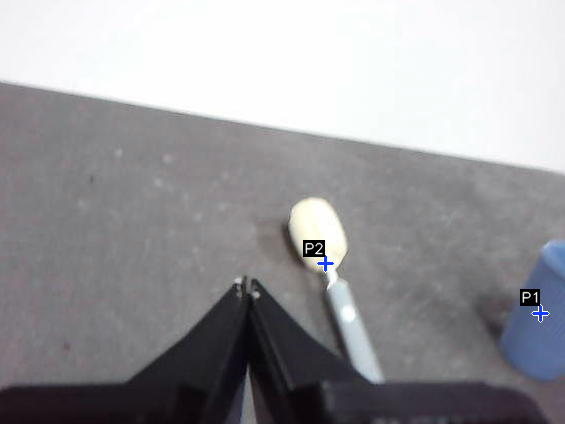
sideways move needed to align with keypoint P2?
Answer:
Right by 0.078 m
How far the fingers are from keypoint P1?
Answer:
Around 0.395 m
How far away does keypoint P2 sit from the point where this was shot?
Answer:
Around 0.468 m
